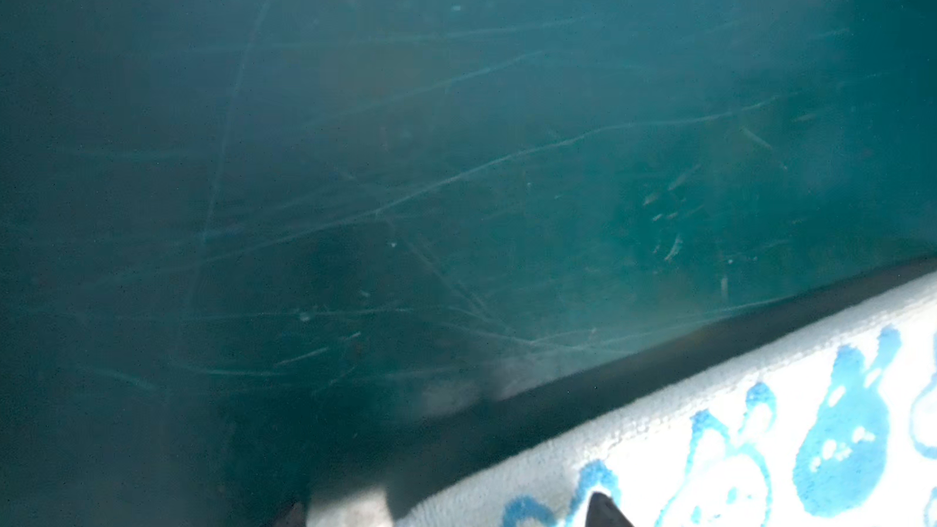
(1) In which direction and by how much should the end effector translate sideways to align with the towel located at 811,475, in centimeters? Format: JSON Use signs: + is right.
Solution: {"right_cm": 12.0}
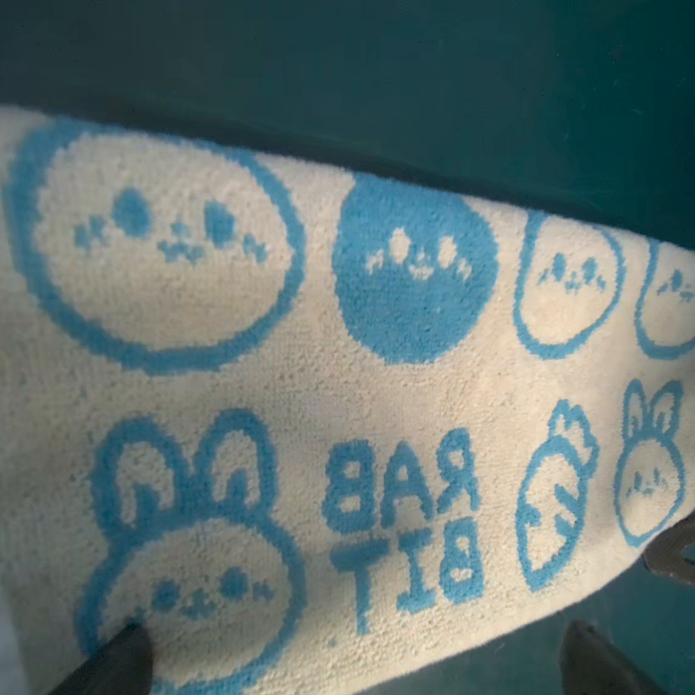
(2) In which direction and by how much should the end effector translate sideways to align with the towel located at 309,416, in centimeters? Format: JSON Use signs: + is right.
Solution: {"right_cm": -1.0}
